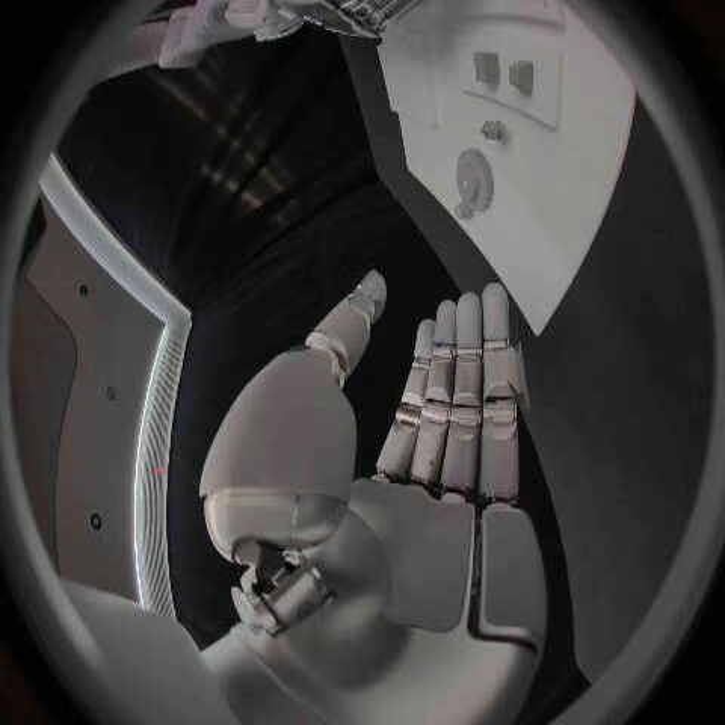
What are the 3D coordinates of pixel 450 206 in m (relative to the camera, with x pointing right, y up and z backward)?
(0.130, 0.197, -0.264)

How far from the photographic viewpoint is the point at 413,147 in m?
0.279

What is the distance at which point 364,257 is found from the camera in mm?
1030

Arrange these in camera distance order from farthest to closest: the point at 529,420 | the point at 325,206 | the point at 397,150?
1. the point at 325,206
2. the point at 397,150
3. the point at 529,420

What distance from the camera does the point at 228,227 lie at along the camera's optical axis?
1260mm

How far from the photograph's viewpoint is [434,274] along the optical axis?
0.876 m

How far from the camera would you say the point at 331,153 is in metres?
1.057

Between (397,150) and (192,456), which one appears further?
(192,456)

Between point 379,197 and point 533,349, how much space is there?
1319 mm

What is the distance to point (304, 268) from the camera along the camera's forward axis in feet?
3.833

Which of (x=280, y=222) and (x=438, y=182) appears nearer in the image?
(x=438, y=182)

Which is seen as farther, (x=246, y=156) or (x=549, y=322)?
(x=246, y=156)

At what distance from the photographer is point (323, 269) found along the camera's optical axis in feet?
3.609

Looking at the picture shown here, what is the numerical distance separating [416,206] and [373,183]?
1.145 m

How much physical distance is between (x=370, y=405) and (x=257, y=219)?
142.7cm

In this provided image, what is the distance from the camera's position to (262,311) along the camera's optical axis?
3.851 feet

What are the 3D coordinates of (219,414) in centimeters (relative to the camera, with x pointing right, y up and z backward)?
(-85.4, -22.4, -102.6)

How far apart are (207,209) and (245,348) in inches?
38.10

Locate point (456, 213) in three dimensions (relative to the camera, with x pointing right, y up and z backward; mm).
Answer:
(122, 163, -231)

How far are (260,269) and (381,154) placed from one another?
1.231 m

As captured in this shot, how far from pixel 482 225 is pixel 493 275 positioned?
0.177 feet

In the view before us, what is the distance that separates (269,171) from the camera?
106.1 centimetres

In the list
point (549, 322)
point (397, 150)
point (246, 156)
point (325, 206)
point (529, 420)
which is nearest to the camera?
point (549, 322)
